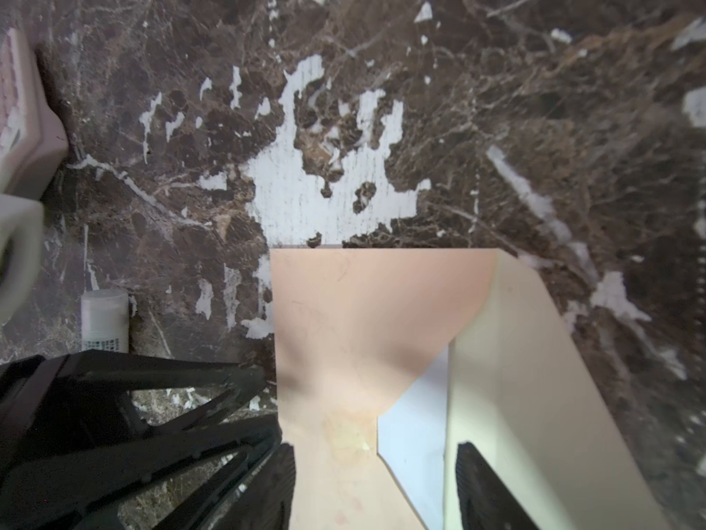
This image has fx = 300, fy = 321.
Is the point at [76, 213] located more distant from the camera compared to the point at [535, 183]? Answer yes or no. -> Yes
Estimate depth: the point at [197, 410]. No need to be exact. Use a full sentence. -> The camera sees the point at [197, 410] at a depth of 162mm.
Find the distance between the point at [54, 296] and the camera. No need to be exact. Tell me briefly. -> The point at [54, 296] is at a depth of 294mm.
Depth check: is the point at [587, 349] in front of the point at [69, 248] from the camera's point of view? Answer yes or no. -> Yes
What's the camera's distance to the point at [527, 193]? No need to be exact. Tell me briefly. -> Measured from the camera, the point at [527, 193] is 103mm away.
